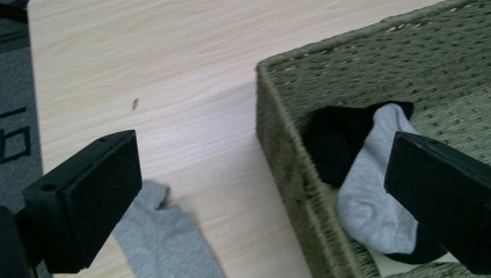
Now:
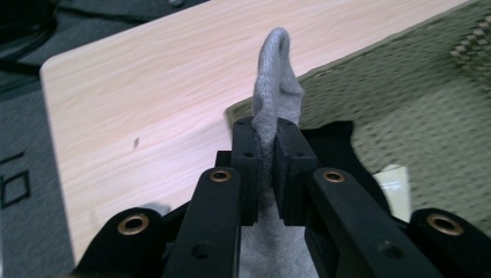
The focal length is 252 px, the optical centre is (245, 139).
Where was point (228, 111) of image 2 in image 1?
[260, 67]
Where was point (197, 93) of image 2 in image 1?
[215, 50]
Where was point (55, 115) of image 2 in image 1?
[40, 61]
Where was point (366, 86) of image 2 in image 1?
[435, 59]
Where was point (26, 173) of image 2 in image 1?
[26, 129]
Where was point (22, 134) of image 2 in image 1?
[24, 89]
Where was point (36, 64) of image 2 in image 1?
hidden
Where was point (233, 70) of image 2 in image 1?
[262, 25]
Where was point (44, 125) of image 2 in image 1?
hidden
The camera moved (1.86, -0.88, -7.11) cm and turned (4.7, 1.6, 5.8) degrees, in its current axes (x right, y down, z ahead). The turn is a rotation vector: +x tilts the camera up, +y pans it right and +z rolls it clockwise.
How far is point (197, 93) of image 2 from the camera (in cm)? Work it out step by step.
Same point in image 1: (215, 50)
Lens distortion: small
With the camera's turn undone = (215, 50) rotated by (-4.7, -1.6, -5.8) degrees = (201, 76)
Disparity in y = 76 - 93 = -17 px
Pixels from centre = 76 - 139 = -63 px
Depth = (focal length * move down - pixels from centre * move ahead) / disparity = (252 * (-0.88) - (-63) * (-7.11)) / (-17) = (-221.76 - 447.93) / (-17) = -669.69 / (-17) = 39.4 cm
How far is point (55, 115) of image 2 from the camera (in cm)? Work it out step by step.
Same point in image 1: (40, 61)
Lens distortion: small
With the camera's turn undone = (40, 61) rotated by (-4.7, -1.6, -5.8) degrees = (26, 103)
Disparity in x = 26 - 55 = -29 px
Pixels from centre = 26 - 245 = -219 px
Depth = (focal length * move right - pixels from centre * move ahead) / disparity = (252 * 1.86 - (-219) * (-7.11)) / (-29) = (468.72 - 1557.09) / (-29) = -1088.37 / (-29) = 37.5 cm
